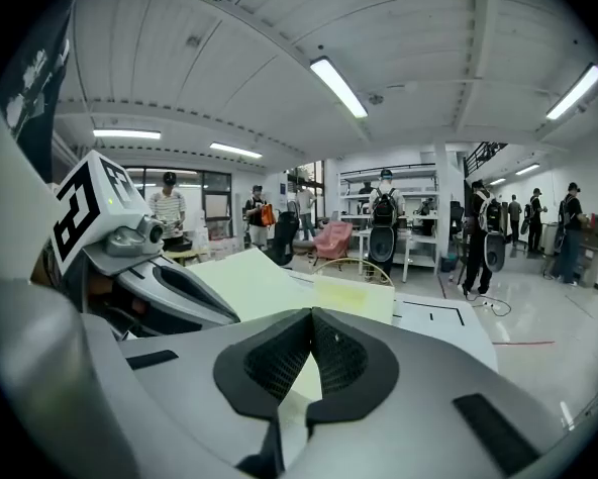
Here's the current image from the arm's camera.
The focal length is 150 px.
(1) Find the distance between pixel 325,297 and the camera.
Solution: approx. 43 cm
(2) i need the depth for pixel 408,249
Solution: approx. 187 cm
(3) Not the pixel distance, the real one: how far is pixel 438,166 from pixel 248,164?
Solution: approx. 512 cm
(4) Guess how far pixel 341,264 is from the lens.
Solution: approx. 302 cm
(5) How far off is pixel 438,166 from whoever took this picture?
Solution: approx. 198 cm
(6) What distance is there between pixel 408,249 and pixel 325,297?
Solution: approx. 208 cm
